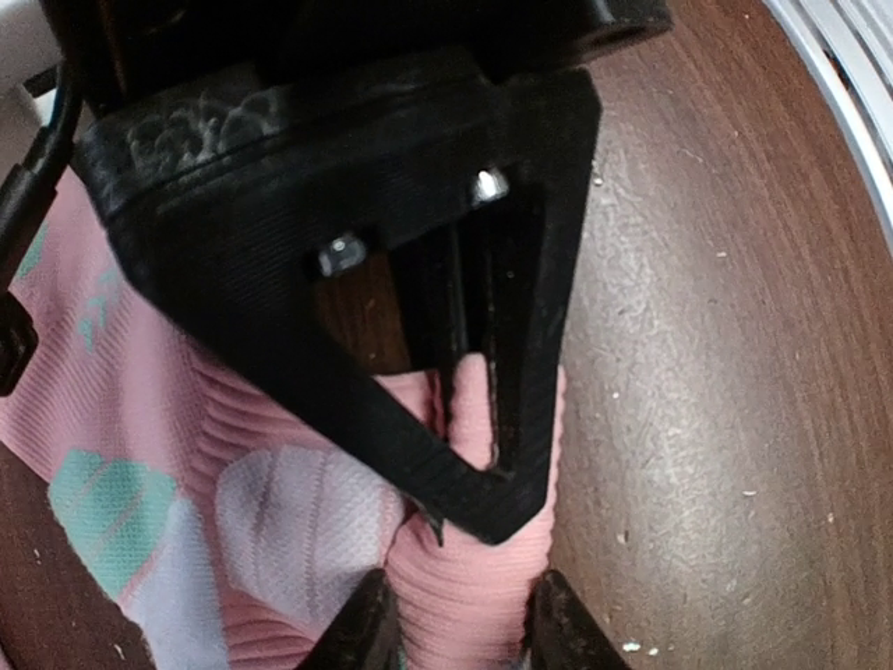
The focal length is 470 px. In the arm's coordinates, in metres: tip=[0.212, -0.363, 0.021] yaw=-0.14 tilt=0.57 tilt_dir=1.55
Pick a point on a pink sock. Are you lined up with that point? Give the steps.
Pink sock: pixel (463, 589)
Spot straight below the gripper: (464, 592)
Gap right in the image: about 0.001 m
Gap up in the image: about 0.005 m
Image right, in the arm's axes = (cos(yaw), sin(yaw)) = (cos(-0.14), sin(-0.14)) = (0.990, -0.140)
Image up, in the arm's axes = (-sin(yaw), cos(yaw)) = (0.140, 0.990)
Move = gap right * image right + gap up * image up = 0.001 * (0.990, -0.140) + 0.005 * (0.140, 0.990) = (0.002, 0.005) m
Goal = tip + move = (0.212, -0.363) + (0.002, 0.005) = (0.214, -0.358) m
Length of the move = sqrt(0.002^2 + 0.005^2) = 0.005 m
Lined up (within 0.02 m)? 0.005 < 0.02, so yes
